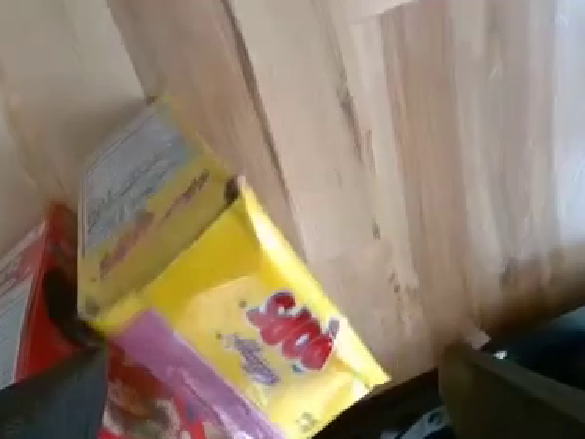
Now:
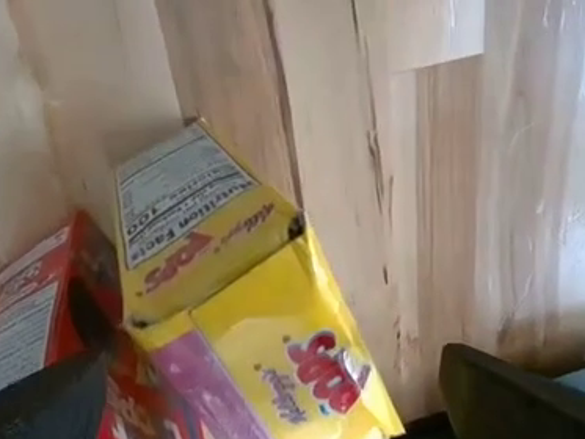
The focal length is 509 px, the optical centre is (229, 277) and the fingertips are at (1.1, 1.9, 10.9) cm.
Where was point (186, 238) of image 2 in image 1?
[134, 218]
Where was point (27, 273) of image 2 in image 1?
[8, 270]
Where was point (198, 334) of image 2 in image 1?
[153, 311]
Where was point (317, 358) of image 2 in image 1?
[279, 319]
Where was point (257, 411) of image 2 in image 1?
[228, 378]
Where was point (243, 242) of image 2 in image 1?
[184, 213]
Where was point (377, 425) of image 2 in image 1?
[357, 377]
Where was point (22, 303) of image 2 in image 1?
[2, 299]
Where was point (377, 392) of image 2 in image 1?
[351, 344]
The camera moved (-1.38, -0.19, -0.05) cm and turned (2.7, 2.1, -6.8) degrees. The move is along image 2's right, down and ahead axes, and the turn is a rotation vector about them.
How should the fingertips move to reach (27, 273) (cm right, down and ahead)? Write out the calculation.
Same point in image 1: (8, 270)
Lens distortion: small
Corrected for the turn = (8, 270) rotated by (-2.7, -2.1, 6.8) degrees = (-13, 266)
Parallax in x = -13 - 27 = -40 px
Pixels from centre = -13 - 229 = -242 px
Depth = (focal length × move right - pixels from centre × move ahead) / parallax = (509 × (-1.38) - (-242) × (-0.05)) / (-40) = (-702.42 - 12.1) / (-40) = -714.52 / (-40) = 17.9 cm
Right of the camera = (x - centre x) × depth / focal length = (27 - 229) × 17.9 / 509 = -7.1 cm
Down from the camera = (y - centre y) × depth / focal length = (273 - 277) × 17.9 / 509 = -0.1 cm
From the fingertips = (right, down, depth) - fingertips = (-7.1, -0.1, 17.9) - (1.1, 1.9, 10.9) = (-8.2, -2.0, 7.0) cm
Between the fingers? no
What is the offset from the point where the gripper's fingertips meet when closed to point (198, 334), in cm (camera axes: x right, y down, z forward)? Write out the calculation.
Same point in image 1: (153, 311)
Lens distortion: small
Corrected for the turn = (153, 311) rotated by (-2.7, -2.1, 6.8) degrees = (129, 325)
Parallax in x = 129 - 198 = -69 px
Pixels from centre = 129 - 229 = -100 px
Depth = (focal length × move right - pixels from centre × move ahead) / parallax = (509 × (-1.38) - (-100) × (-0.05)) / (-69) = (-702.42 - 5) / (-69) = -707.42 / (-69) = 10.3 cm
Right of the camera = (x - centre x) × depth / focal length = (198 - 229) × 10.3 / 509 = -0.6 cm
Down from the camera = (y - centre y) × depth / focal length = (334 - 277) × 10.3 / 509 = 1.2 cm
From the fingertips = (right, down, depth) - fingertips = (-0.6, 1.2, 10.3) - (1.1, 1.9, 10.9) = (-1.7, -0.7, -0.6) cm
Between the fingers? yes
